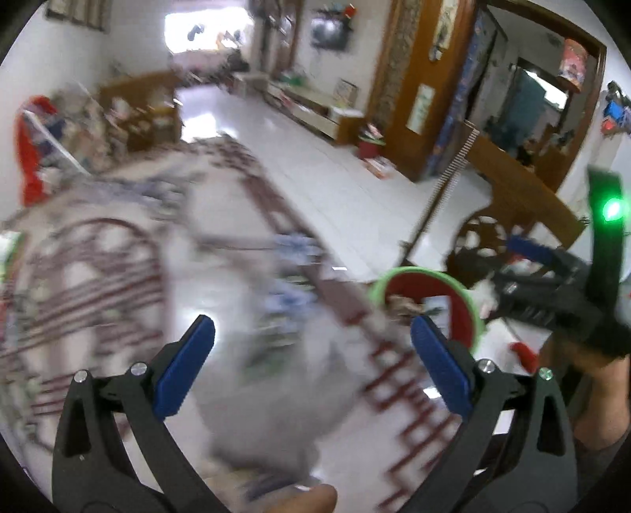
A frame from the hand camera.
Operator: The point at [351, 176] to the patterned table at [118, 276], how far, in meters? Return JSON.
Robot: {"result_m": 2.0}
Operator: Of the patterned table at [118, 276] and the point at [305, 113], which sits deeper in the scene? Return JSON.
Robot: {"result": "point at [305, 113]"}
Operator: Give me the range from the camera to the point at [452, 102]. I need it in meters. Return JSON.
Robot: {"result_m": 1.7}
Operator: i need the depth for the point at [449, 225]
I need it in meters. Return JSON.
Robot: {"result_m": 1.8}
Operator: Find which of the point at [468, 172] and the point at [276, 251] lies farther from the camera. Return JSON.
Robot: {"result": "point at [468, 172]"}
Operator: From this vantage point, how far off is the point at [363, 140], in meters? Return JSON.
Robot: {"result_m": 2.2}
